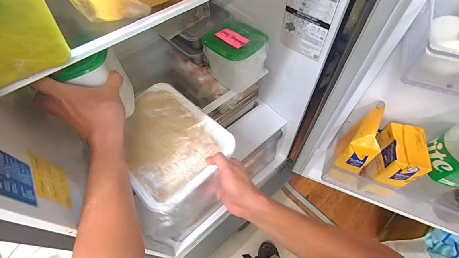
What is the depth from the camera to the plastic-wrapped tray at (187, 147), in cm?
43.7
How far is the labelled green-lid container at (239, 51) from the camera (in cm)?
55.1
